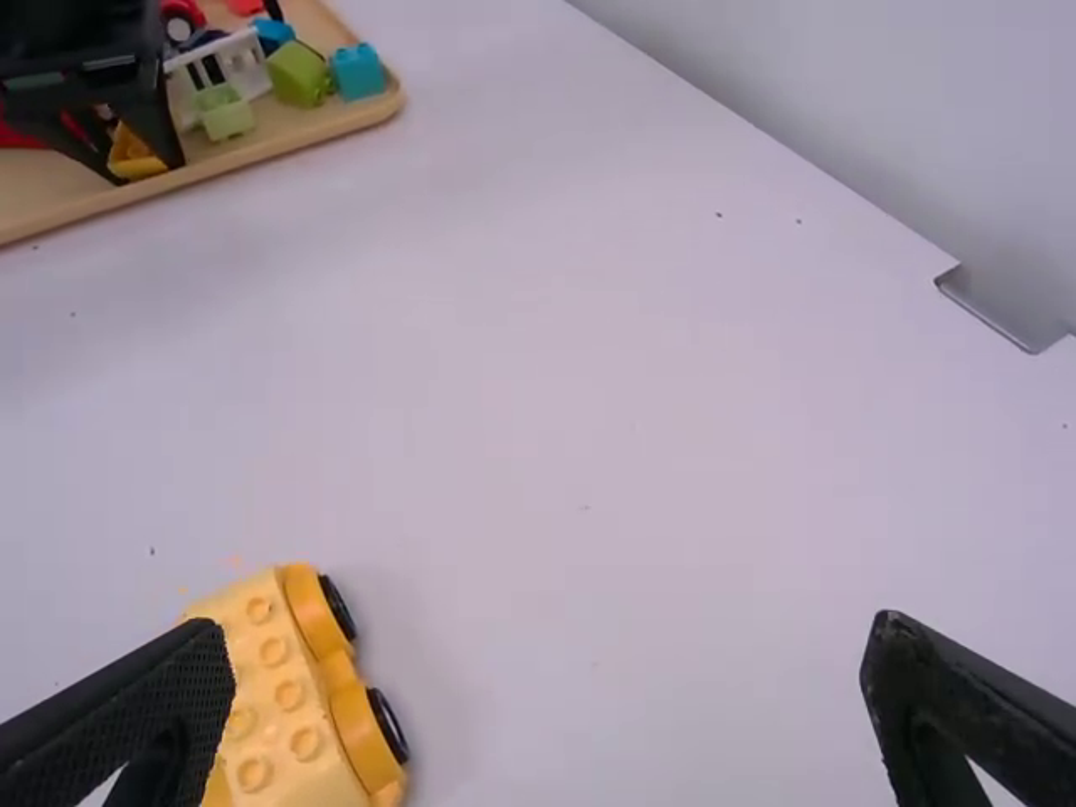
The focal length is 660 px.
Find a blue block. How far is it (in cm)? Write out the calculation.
Position in the image: (355, 69)
Edges: (334, 77), (383, 65)
Size in pixels = √((383 − 334)² + (77 − 65)²) = 50 px
Physical size ≈ 3.6 cm
Distance = focal length × physical size ÷ size in pixels = 660 × 3.6 ÷ 50 = 47.5 cm
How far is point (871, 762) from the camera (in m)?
0.23
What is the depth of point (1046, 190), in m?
0.35
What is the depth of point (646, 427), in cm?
31.0
